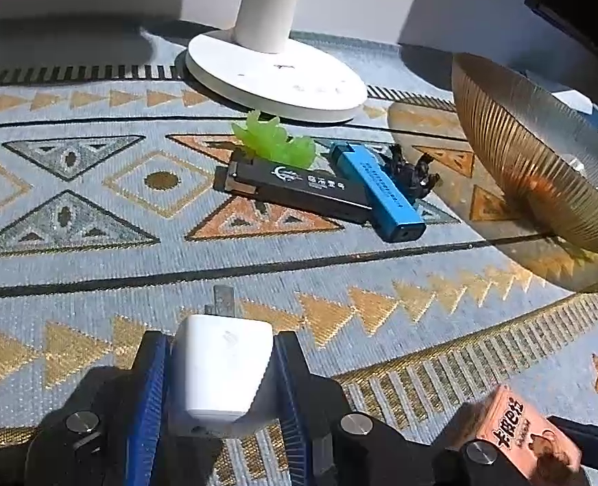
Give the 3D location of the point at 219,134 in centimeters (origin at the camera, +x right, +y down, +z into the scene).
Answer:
(-4.9, -6.9, 25.7)

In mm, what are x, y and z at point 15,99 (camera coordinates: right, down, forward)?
(-184, -97, 221)

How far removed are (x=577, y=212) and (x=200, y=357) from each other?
272 millimetres

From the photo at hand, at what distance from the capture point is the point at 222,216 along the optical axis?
20.5cm

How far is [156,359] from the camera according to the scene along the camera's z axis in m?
0.101

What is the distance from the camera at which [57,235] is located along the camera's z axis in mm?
162

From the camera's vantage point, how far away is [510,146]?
0.267m

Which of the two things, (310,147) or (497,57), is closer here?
(310,147)

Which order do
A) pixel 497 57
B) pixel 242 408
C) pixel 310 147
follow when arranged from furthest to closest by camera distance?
pixel 497 57
pixel 310 147
pixel 242 408

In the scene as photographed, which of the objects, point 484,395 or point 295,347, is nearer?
point 295,347

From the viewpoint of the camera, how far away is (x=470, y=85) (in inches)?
11.33

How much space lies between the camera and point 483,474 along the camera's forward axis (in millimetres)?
65

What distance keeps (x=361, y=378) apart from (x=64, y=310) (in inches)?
4.72

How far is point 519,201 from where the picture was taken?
30.3 centimetres

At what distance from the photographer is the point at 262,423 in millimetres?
103

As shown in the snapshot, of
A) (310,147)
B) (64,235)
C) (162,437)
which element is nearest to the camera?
(162,437)

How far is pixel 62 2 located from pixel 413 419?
0.415 metres

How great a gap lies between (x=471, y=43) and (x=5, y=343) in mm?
622

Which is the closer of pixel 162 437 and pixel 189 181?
pixel 162 437

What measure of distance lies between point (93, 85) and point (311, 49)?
217 mm

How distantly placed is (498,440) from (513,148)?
202 mm

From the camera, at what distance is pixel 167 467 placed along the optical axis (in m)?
0.115

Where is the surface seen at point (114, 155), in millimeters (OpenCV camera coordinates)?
(-99, -48, 211)
